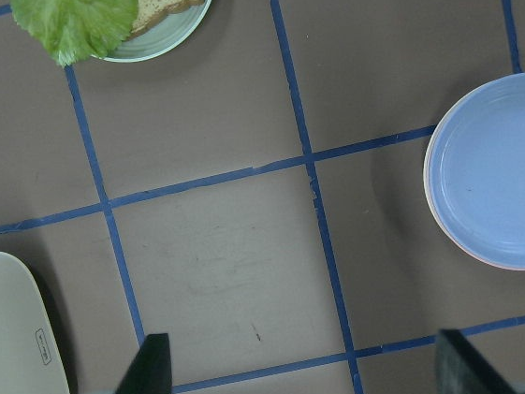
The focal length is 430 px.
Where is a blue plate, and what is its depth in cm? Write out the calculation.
Position in the image: (503, 184)
Edge pixels: (493, 80), (493, 266)
Size in pixels = 266 - 80 = 186 px
Physical size ≈ 19.9 cm
Depth = focal length * physical size / size in pixels = 430 * 19.9 / 186 = 46.0 cm
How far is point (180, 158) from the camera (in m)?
0.501
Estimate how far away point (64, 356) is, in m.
0.533
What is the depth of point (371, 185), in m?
0.495
